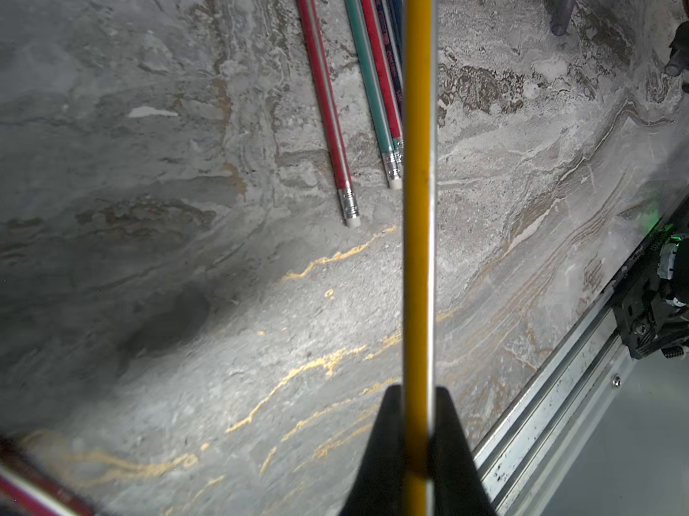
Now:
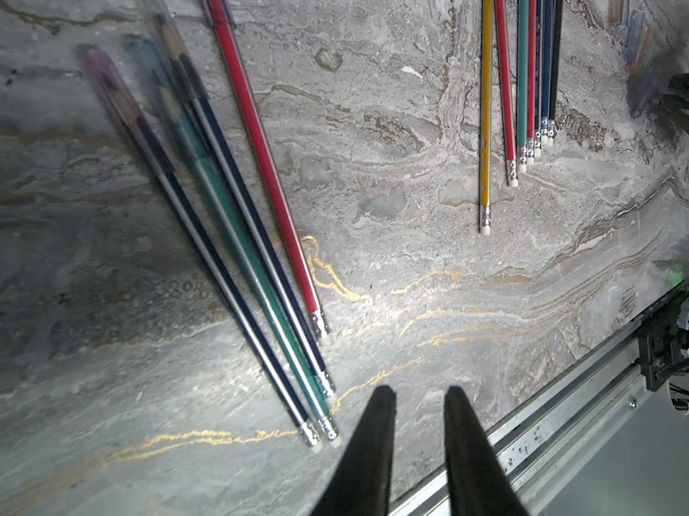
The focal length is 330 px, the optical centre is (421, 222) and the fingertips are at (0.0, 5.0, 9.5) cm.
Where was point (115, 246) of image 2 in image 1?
out of view
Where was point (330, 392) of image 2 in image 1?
out of view
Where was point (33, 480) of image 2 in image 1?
out of view
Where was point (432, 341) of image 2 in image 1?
[317, 453]
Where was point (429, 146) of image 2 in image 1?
[226, 212]
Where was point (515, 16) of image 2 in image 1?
out of view
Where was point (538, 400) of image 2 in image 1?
[494, 435]
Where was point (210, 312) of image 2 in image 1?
out of view
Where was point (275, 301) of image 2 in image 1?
out of view
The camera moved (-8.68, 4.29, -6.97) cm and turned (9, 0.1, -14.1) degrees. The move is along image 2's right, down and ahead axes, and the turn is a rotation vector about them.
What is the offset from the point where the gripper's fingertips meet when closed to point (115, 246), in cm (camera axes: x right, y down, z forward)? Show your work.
In image 1: out of view, so can't triangulate
Depth ≈ 13.3 cm
Right of the camera = (x - centre x) × depth / focal length = (115 - 421) × 13.3 / 330 = -12.3 cm
Down from the camera = (y - centre y) × depth / focal length = (246 - 222) × 13.3 / 330 = 1.0 cm
From the fingertips = (right, down, depth) - fingertips = (-12.3, 1.0, 13.3) - (0.0, 5.0, 9.5) = (-12.3, -4.0, 3.8) cm
Between the fingers? no
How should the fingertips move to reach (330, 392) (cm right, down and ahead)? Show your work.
In image 1: out of view, so can't triangulate
Depth ≈ 17.8 cm
Right of the camera ≈ -4.9 cm
Down from the camera ≈ 8.6 cm
From the fingertips = (right, down, depth) - fingertips = (-4.9, 8.6, 17.8) - (0.0, 5.0, 9.5) = (-4.9, 3.6, 8.3) cm
Between the fingers? no
